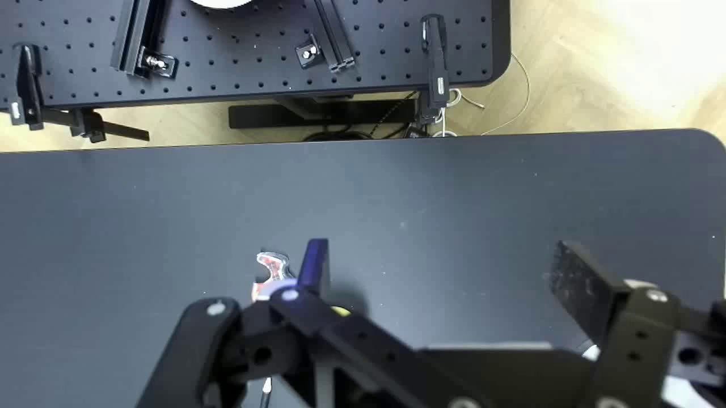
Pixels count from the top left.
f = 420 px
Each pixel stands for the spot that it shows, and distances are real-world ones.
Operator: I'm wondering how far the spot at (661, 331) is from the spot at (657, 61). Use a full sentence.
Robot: Between the spot at (657, 61) and the spot at (661, 331), the distance is 137.2 centimeters.
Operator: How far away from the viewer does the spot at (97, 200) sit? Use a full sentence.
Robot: The distance from the camera to the spot at (97, 200) is 60.7 centimeters.
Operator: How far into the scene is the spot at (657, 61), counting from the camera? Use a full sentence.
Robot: The distance between the lens and the spot at (657, 61) is 115.9 centimeters.
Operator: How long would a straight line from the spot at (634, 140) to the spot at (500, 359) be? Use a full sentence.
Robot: As the crow flies, the spot at (634, 140) to the spot at (500, 359) is 58.8 centimeters.
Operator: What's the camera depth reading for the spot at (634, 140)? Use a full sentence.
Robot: The estimated depth of the spot at (634, 140) from the camera is 56.1 centimeters.
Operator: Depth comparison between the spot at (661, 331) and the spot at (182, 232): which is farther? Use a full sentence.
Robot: Of the two, the spot at (661, 331) and the spot at (182, 232), the farther is the spot at (182, 232).
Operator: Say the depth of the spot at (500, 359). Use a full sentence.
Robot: The spot at (500, 359) sits 9.2 centimeters from the camera.
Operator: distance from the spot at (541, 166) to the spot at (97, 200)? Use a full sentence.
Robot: Going straight from the spot at (541, 166) to the spot at (97, 200) covers 63.5 centimeters.
